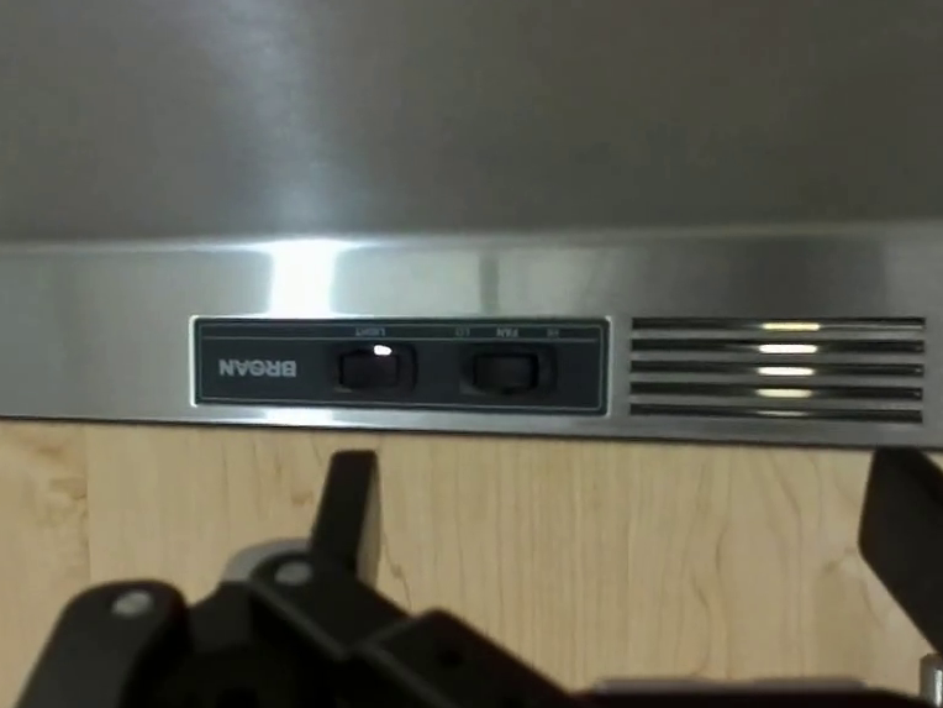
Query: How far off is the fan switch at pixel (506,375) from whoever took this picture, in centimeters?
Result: It's roughly 28.8 cm from the lens.
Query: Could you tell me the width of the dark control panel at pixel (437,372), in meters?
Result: Probably around 0.030 m.
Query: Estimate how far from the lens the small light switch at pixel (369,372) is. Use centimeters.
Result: 30.3 cm, roughly.
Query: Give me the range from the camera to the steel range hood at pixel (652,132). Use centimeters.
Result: That's 22.3 cm.
